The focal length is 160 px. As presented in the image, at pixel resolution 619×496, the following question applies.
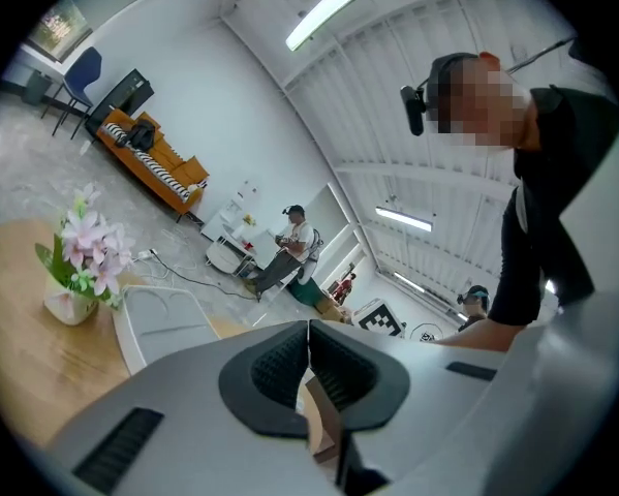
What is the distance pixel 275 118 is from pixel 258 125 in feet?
1.169

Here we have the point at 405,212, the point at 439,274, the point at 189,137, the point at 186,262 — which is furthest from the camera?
the point at 439,274

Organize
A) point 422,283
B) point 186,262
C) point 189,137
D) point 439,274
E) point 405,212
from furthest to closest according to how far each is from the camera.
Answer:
point 422,283, point 439,274, point 405,212, point 189,137, point 186,262

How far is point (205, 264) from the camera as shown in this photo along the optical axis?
5.396 ft

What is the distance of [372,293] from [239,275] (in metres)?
4.796

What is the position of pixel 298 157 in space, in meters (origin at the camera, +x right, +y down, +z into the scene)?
(-0.231, -1.852, 2.909)

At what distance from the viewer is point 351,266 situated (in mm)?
5455

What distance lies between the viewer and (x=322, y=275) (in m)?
5.161

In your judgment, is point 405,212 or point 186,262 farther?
point 405,212

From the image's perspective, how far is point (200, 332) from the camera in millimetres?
299

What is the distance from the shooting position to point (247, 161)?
2.445 meters

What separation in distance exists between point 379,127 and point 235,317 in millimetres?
3058

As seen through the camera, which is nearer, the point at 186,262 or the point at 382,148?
the point at 186,262

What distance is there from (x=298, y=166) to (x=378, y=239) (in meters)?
3.334

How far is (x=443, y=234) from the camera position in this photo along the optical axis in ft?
8.143

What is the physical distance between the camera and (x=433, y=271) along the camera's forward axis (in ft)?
12.046

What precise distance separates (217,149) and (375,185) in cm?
306.8

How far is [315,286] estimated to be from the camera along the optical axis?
3885 millimetres

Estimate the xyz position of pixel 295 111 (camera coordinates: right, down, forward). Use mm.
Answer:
(-279, -2677, 2444)

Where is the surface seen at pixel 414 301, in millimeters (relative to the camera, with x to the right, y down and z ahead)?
(3711, 1878, 4710)

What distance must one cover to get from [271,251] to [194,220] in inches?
67.19

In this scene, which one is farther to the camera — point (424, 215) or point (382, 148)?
point (424, 215)

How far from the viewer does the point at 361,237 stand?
5.090 meters
